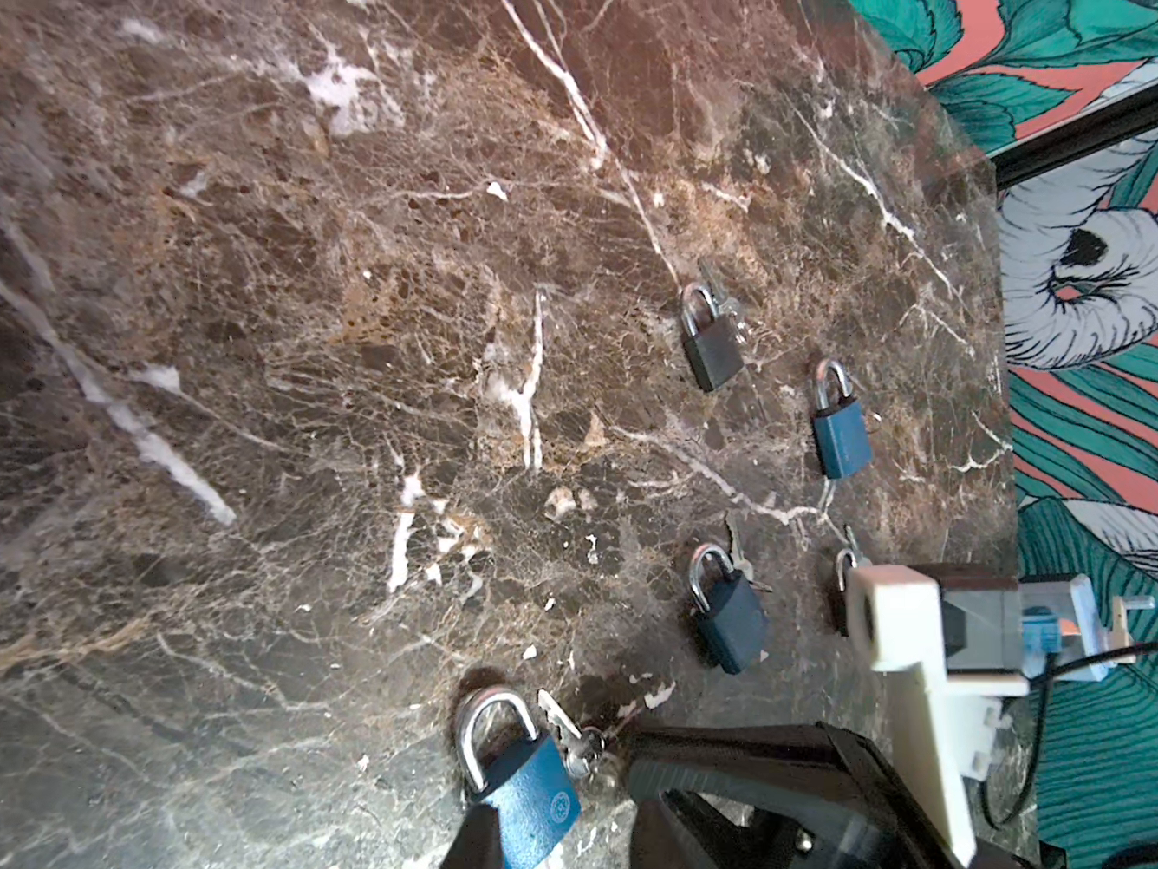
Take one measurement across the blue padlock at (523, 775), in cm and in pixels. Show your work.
Actual size ≈ 3.5 cm
Edges: (475, 795), (563, 760)
Size in pixels = √((563 - 475)² + (795 - 760)²) = 95 px
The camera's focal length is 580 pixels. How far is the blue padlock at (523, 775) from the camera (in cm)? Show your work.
Depth = focal length · actual size / size in pixels = 580 · 3.5 / 95 = 21.4 cm
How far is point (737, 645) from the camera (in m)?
0.294
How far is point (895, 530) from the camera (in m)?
0.443
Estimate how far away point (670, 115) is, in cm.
31.0
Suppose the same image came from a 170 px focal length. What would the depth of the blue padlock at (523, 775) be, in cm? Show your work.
Depth = focal length · actual size / size in pixels = 170 · 3.5 / 95 = 6.3 cm
